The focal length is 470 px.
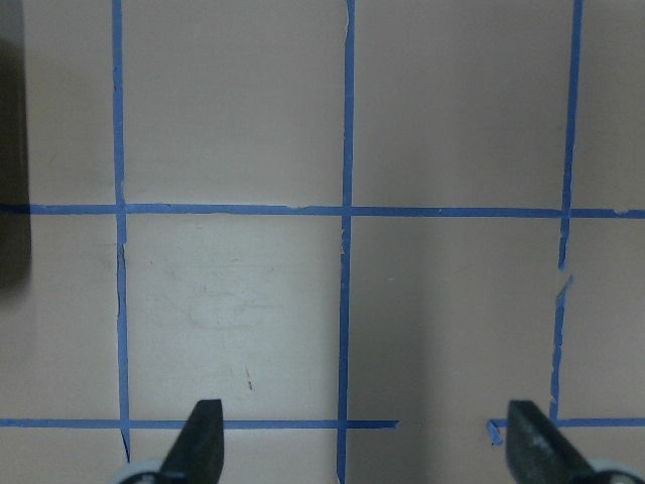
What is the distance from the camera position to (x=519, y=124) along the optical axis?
1.647 feet

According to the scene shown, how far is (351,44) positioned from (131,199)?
28.2 cm

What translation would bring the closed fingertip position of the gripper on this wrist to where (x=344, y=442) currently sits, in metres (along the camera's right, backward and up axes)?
(0.009, -0.366, -0.166)

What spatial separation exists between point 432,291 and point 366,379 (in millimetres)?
122

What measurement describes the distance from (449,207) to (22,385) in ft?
1.653

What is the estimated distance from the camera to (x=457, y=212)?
1.666ft

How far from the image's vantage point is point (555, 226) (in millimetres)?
513

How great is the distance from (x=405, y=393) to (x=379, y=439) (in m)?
0.060

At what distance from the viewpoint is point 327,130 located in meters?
0.496

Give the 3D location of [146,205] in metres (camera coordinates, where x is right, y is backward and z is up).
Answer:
(-0.189, -0.496, 0.041)

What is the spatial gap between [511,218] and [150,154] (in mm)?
393

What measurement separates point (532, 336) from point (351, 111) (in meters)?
0.319

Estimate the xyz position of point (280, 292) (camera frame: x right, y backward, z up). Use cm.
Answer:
(-4.8, -50.9, -5.3)

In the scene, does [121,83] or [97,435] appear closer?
[121,83]

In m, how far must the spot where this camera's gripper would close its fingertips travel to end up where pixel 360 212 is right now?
0.357

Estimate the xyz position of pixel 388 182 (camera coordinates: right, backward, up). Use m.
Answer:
(0.068, -0.503, 0.067)

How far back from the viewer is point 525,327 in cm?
52.2

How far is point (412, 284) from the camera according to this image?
0.513 m

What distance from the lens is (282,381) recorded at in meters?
0.517

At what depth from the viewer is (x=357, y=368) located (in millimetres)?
519

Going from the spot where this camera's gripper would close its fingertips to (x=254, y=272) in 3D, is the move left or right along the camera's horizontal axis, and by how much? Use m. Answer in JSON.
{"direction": "left", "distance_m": 0.089}

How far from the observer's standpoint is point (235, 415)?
519mm

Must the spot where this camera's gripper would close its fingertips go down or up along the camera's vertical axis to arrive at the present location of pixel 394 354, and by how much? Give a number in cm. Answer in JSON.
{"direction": "down", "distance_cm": 6.5}
